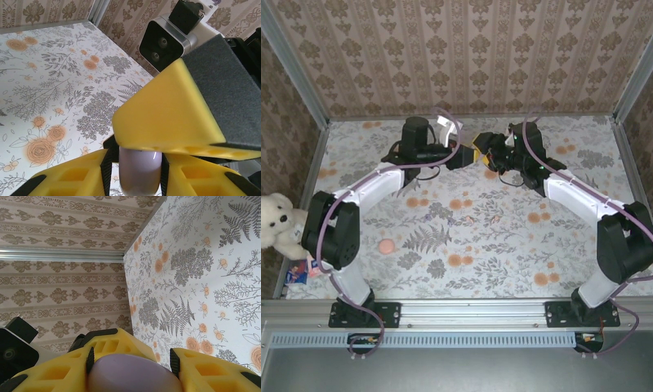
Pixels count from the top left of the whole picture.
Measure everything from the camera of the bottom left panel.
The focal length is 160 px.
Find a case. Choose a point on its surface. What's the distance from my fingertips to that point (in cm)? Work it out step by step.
Where the fingertips would meet: pixel (133, 354), depth ≈ 9.3 cm
Case: pixel (134, 375), depth ≈ 6.8 cm
Forward = object depth - fingertip depth = 6.8 - 9.3 = -2.5 cm
Right of the fingertips ≈ 0.0 cm
Down from the fingertips ≈ 0.0 cm
Distance = √(forward² + right² + down²) = √((-2.5)² + 0.0² + 0.0²) = 2.5 cm
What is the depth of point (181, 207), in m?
0.368
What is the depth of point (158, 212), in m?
0.457
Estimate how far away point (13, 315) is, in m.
0.604
